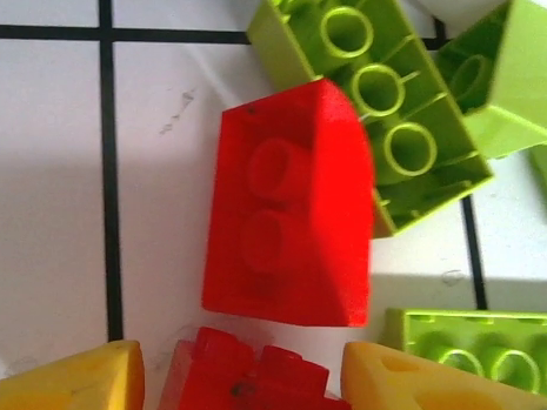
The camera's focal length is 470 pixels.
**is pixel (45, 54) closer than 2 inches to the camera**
no

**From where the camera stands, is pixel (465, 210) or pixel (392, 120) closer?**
pixel (392, 120)

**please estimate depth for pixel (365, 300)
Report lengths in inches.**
3.8 inches

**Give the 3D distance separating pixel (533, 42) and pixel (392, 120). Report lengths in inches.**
1.4 inches

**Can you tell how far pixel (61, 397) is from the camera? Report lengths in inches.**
2.7 inches

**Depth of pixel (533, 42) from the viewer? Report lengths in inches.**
4.5 inches

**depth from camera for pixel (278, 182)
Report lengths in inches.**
3.8 inches

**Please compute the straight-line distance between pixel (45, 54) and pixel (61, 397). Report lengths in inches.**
3.3 inches

